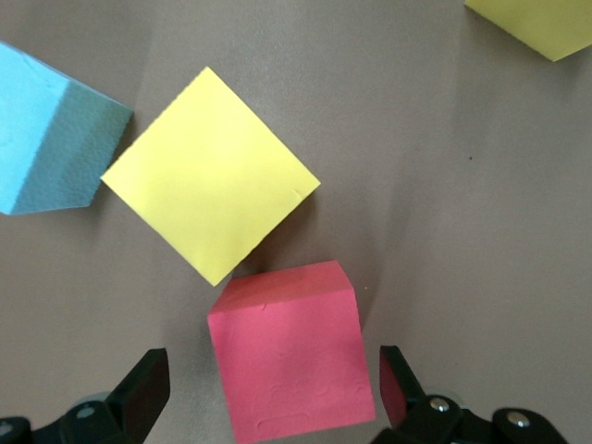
Q: How far apart sideways are the gripper tips and the yellow block at [208, 176], and in what direction (cm)?
A: Looks like 2.4cm to the left.
Q: Measure how far the pink-red block at [287, 335] sits above or below the gripper's centerline in the wrist view. [cm]
A: Roughly 1.5cm up.
Q: Does the robot need to move its hand up or down, as its camera sees things, to point at the yellow block at [208, 176]?
A: Up from the camera's view.
Q: How much do the fingers need to go left or right to get in line with the pink-red block at [287, 335] (cm)?
A: Around 0.6cm to the right.
